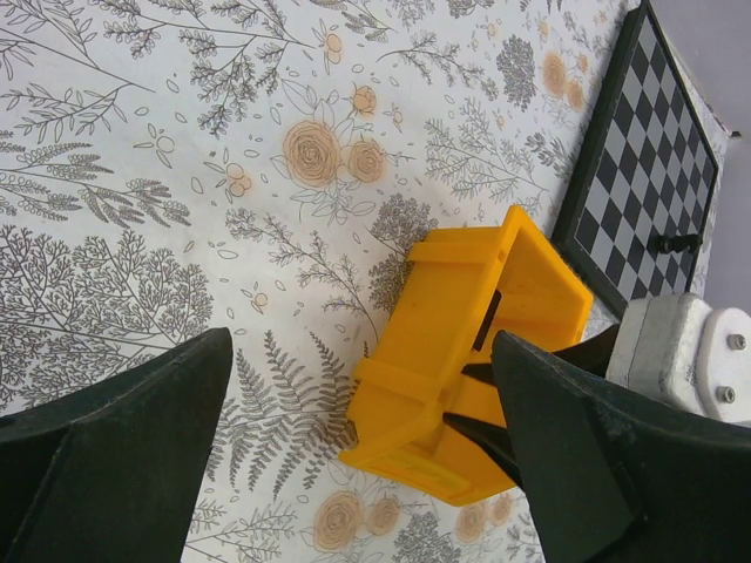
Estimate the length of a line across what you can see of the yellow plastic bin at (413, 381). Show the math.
Physical size ≈ 18.6 cm
Opposite edges: (408, 484), (530, 219)
Size in pixels = √((530 - 408)² + (484 - 219)²) = 292 px
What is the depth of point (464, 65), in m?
0.36
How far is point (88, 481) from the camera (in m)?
0.07
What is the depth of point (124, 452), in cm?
8.4
